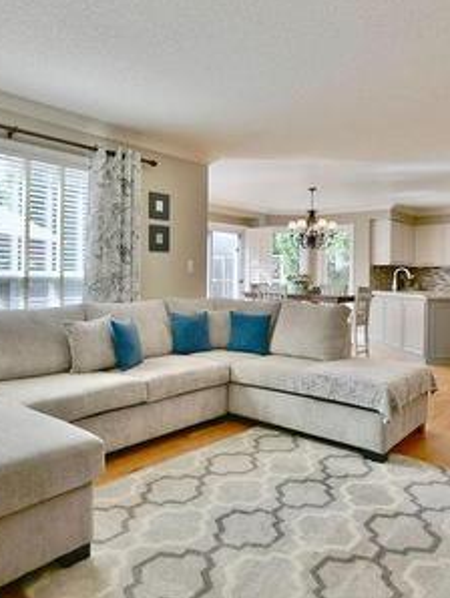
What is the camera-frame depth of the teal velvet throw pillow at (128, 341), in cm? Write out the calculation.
Opposite edges: (121, 319), (130, 369)
Actual size parallel to the image plane ≈ 35.3 cm
Size in the image = √((130 - 121)² + (369 - 319)²) = 51 px
Focal length ≈ 470 px
Distance = focal length · actual size / size in the image = 470 · 35.3 / 51 = 325.3 cm
